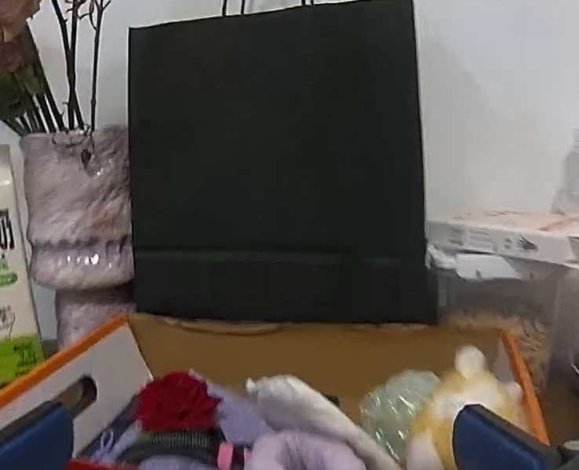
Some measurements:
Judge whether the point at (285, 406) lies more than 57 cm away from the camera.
No
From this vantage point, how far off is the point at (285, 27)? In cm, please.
That's 44.4 cm.
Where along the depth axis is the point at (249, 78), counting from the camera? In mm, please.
The point at (249, 78) sits about 459 mm away.
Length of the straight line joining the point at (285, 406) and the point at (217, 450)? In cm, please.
My estimate is 7.5 cm.
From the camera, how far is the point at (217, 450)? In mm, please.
Depth: 347 mm.
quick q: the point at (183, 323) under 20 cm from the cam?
No
